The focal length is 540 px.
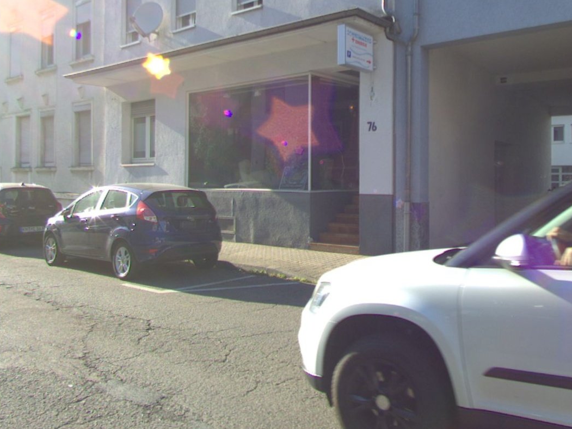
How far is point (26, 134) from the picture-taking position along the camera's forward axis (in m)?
20.2

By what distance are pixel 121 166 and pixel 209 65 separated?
16.9ft

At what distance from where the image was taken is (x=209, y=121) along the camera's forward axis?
13158mm

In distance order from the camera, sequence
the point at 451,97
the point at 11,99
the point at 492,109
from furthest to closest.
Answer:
the point at 11,99 > the point at 492,109 > the point at 451,97

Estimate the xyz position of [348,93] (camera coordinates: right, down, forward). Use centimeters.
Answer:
(140, -264, 1198)

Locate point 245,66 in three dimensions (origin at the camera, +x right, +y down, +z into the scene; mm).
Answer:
(-885, -3162, 11845)

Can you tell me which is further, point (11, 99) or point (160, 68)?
point (11, 99)

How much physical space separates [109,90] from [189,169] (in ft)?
11.8

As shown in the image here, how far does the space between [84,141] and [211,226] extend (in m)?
9.69

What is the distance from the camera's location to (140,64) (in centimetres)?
1462

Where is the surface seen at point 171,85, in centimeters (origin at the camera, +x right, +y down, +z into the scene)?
(-283, -314, 1369)

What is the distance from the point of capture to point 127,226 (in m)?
8.57

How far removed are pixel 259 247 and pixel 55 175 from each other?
976cm

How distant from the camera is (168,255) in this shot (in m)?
8.50

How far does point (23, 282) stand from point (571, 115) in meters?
17.0

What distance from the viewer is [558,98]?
14900 mm

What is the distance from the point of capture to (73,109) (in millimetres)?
17384

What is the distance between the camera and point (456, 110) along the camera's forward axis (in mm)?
10912

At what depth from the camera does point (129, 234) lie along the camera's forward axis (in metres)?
8.43

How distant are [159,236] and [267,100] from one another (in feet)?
16.9

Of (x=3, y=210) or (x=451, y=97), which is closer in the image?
(x=451, y=97)

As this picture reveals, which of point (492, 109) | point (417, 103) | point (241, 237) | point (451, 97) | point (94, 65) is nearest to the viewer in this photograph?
point (417, 103)
